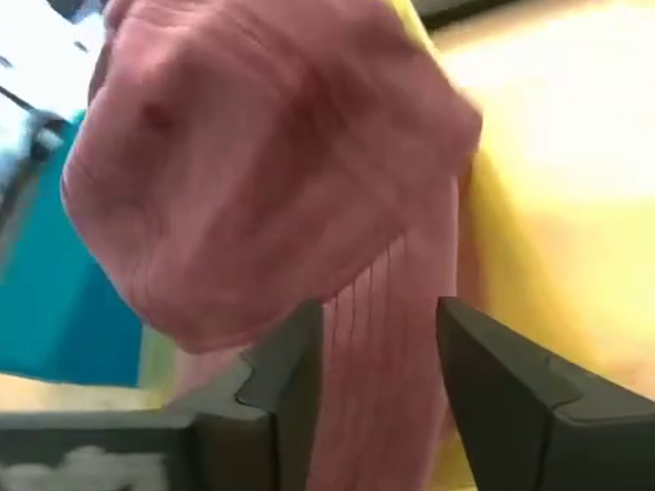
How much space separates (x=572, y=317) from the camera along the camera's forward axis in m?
0.18

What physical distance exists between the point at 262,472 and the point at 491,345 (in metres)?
0.04

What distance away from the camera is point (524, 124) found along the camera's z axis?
0.23m

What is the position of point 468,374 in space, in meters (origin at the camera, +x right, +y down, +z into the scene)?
(0.027, 0.025, 0.085)

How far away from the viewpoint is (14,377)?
0.45 metres

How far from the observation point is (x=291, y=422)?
0.227 ft

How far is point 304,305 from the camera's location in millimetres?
98

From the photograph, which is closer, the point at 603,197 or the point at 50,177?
the point at 603,197

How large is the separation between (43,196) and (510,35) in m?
0.42

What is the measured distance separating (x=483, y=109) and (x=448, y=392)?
7.96 inches

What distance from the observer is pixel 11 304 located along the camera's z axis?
37.6 centimetres

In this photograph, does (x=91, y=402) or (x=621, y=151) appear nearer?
(x=621, y=151)

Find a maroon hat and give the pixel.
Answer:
(268,179)

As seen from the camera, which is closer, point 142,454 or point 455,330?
point 142,454

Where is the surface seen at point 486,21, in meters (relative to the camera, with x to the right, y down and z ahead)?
(0.101, -0.142, 0.280)

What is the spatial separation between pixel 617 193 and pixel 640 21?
0.326 ft

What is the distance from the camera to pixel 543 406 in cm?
5.9

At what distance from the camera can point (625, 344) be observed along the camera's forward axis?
168 millimetres
